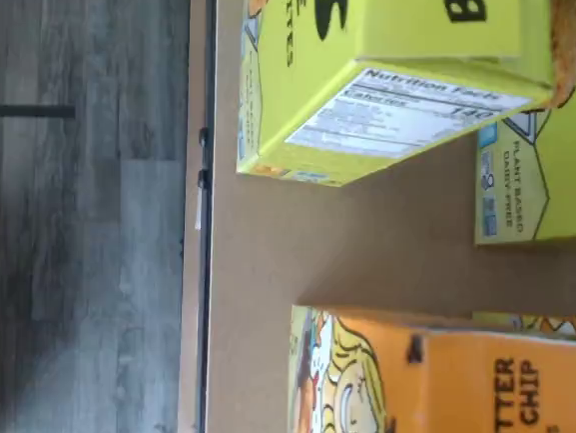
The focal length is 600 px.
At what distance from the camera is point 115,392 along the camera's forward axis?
929 millimetres

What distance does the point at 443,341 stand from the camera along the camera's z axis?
4.76 inches

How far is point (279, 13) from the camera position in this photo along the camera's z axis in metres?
0.192

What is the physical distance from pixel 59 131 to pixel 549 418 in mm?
947

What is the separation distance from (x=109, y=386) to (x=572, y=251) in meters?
0.802

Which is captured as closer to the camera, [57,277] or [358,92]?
[358,92]

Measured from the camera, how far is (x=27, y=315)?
0.920 metres

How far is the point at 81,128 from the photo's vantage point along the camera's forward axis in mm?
964

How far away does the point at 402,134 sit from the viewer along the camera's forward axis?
0.176 metres

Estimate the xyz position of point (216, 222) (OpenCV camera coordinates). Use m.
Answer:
(-0.031, 0.003, 0.262)

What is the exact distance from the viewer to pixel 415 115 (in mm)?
156

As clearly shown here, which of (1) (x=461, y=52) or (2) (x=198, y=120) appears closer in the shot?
(1) (x=461, y=52)

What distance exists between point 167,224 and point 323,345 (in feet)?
2.618

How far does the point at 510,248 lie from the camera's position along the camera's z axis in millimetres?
277

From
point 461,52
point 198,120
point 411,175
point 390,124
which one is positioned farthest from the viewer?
point 198,120

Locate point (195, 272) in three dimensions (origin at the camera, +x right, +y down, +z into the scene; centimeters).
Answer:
(-13.9, 8.3, 90.2)

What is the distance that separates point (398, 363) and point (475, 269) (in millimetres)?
158

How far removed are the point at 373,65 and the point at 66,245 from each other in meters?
0.893

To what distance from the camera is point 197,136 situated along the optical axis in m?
0.923

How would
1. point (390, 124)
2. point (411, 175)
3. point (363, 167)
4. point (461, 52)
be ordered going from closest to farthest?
1. point (461, 52)
2. point (390, 124)
3. point (363, 167)
4. point (411, 175)

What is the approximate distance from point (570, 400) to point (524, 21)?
81mm

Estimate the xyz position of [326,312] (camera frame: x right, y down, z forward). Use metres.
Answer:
(0.014, 0.033, 0.208)

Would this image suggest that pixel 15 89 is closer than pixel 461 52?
No
